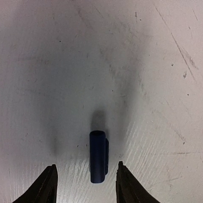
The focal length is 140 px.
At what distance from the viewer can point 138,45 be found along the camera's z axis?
0.325 feet

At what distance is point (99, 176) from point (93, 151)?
0.02m

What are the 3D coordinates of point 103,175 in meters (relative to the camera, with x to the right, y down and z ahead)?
(0.003, 0.059, 0.105)

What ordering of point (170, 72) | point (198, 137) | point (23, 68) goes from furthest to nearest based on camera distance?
point (198, 137), point (170, 72), point (23, 68)

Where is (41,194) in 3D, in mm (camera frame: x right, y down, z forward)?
(-29, 48, 58)

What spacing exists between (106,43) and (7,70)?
0.07m

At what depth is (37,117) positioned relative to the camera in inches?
3.79

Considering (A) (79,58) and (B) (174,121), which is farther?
(B) (174,121)

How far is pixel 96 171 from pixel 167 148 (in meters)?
0.07

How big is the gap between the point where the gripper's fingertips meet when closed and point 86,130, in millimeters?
30

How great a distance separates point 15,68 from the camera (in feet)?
0.28

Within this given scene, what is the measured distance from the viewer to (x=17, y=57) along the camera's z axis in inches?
3.37

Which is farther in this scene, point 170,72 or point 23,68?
point 170,72

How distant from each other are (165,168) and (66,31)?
15.4 cm

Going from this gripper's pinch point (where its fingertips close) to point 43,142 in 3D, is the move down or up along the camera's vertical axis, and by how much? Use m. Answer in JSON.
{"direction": "up", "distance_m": 0.018}

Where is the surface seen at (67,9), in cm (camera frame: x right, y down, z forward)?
(-2.2, -6.4, 8.5)

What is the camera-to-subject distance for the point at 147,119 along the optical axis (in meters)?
0.11

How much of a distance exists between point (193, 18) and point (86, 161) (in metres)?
0.16

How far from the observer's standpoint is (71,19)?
0.286 ft

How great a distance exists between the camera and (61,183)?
0.364ft

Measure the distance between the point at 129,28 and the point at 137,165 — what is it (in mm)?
116

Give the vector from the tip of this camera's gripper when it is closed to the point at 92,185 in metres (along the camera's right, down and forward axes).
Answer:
(0.001, 0.027, 0.023)

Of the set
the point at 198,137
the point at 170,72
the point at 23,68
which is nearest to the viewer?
the point at 23,68

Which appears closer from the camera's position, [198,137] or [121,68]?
[121,68]

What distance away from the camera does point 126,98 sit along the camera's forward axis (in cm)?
10.6

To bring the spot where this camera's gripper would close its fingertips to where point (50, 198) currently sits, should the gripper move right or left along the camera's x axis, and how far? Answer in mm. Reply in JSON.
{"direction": "left", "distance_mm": 22}

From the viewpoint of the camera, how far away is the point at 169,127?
11.9 cm
